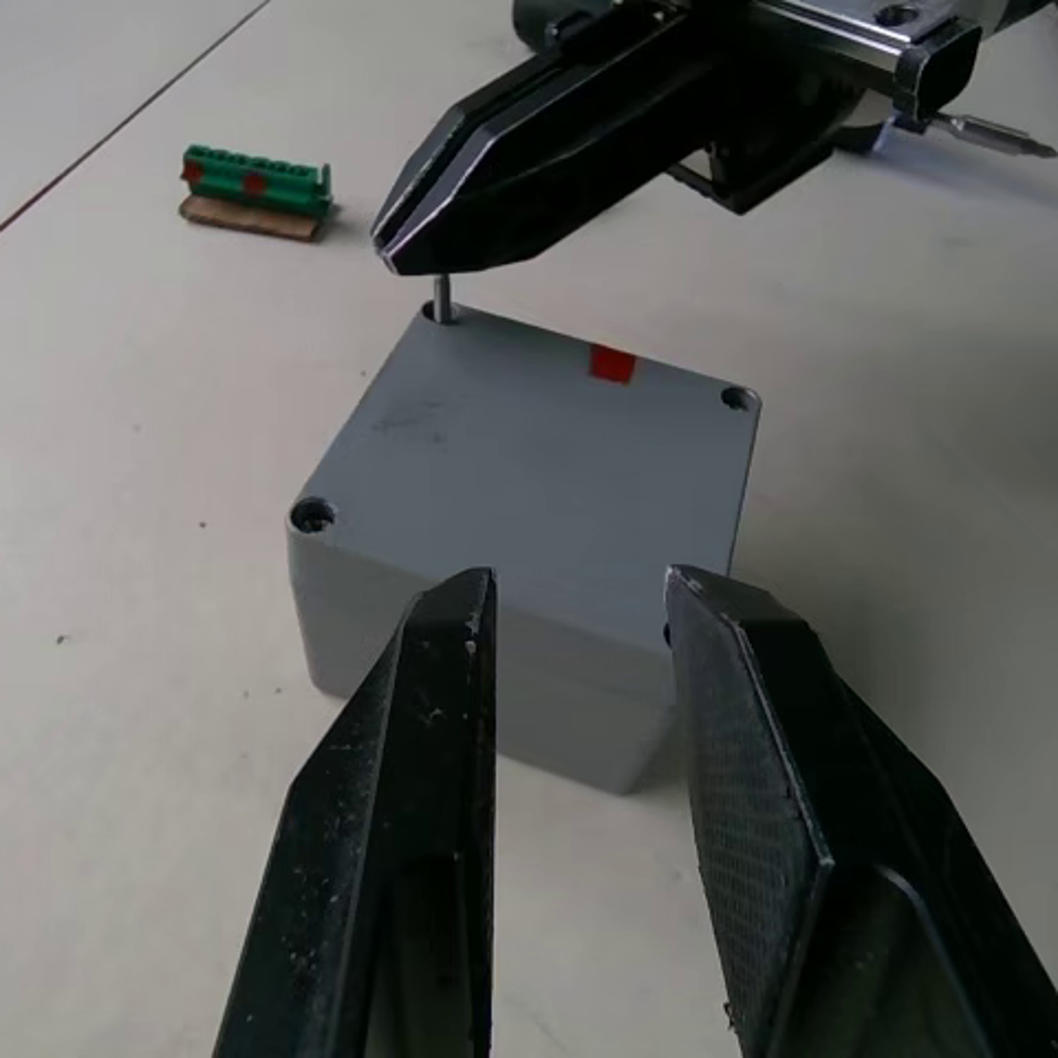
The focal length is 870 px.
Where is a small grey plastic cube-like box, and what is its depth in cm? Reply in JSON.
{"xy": [556, 461], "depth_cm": 16.0}
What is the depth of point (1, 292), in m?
0.26
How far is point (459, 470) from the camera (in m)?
0.16
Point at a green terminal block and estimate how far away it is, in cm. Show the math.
Position in the image: (219, 175)
Edges: (183, 169), (329, 193)
Apparent size = √((329 − 183)² + (193 − 169)²) = 148 px
True size ≈ 4.7 cm
Depth = focal length × true size ÷ apparent size = 870 × 4.7 ÷ 148 = 27.6 cm
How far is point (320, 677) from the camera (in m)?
0.18
